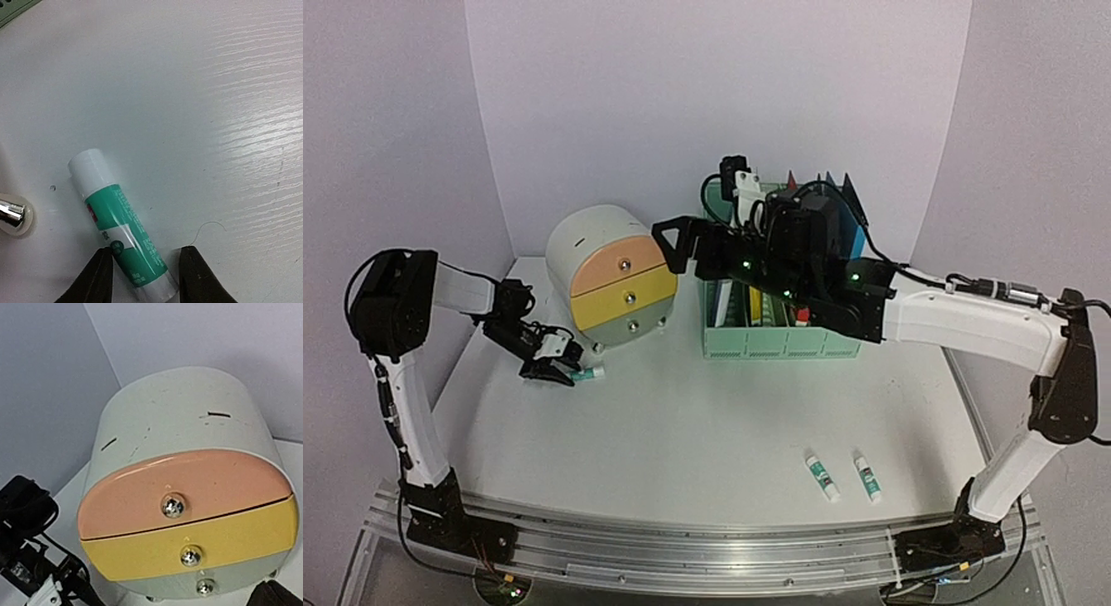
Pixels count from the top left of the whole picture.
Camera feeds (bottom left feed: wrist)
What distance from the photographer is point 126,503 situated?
0.332 metres

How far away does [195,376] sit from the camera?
423 mm

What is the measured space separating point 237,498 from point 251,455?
0.040 meters

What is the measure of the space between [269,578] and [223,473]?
228 millimetres

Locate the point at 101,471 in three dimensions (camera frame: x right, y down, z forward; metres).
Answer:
(-0.045, 0.016, 0.336)

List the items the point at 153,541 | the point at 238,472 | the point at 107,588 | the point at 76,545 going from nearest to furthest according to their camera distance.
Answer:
the point at 238,472 < the point at 153,541 < the point at 107,588 < the point at 76,545

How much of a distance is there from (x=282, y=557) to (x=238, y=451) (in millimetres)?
159

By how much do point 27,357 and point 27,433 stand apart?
0.146 meters

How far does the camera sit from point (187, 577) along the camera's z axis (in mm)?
396

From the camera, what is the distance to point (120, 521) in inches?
13.64

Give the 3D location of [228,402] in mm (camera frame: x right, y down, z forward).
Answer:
(82, -54, 388)

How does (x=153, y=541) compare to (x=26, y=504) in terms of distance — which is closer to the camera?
(x=153, y=541)

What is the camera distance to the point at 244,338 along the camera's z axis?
1.882ft

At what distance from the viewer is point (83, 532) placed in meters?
0.366

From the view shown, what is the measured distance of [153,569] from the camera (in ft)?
1.272

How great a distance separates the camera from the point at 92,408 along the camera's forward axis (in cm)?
80.8

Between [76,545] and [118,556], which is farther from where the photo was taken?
[76,545]

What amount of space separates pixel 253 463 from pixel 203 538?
0.291 feet

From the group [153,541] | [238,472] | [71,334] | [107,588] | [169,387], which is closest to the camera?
[238,472]

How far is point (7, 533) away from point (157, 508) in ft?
0.659

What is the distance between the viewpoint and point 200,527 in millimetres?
341

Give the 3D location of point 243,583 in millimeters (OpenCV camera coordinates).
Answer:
(113, 154, 423)

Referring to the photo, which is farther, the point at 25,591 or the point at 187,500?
the point at 25,591
